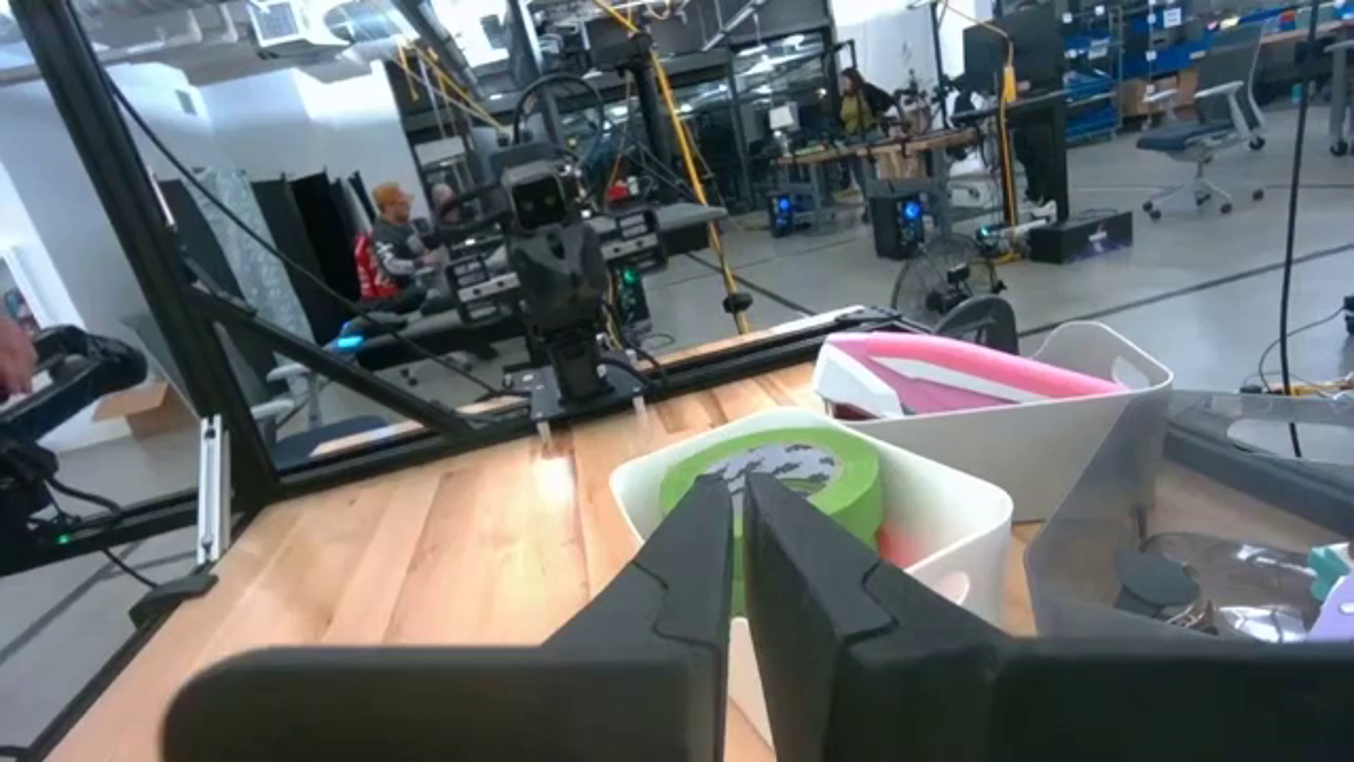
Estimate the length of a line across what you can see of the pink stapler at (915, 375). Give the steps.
Actual size ~ 15.9 cm
Edge pixels: (815, 375), (1088, 375)
Size in the image = 1088 - 815 = 273 px
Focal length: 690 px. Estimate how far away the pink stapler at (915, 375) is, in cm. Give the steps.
Depth = focal length * actual size / size in the image = 690 * 15.9 / 273 = 40.2 cm
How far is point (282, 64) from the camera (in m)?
3.947
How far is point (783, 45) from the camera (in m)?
4.525
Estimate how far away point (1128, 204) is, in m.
4.500
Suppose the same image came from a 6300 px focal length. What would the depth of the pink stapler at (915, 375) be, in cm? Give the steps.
Depth = focal length * actual size / size in the image = 6300 * 15.9 / 273 = 366.9 cm
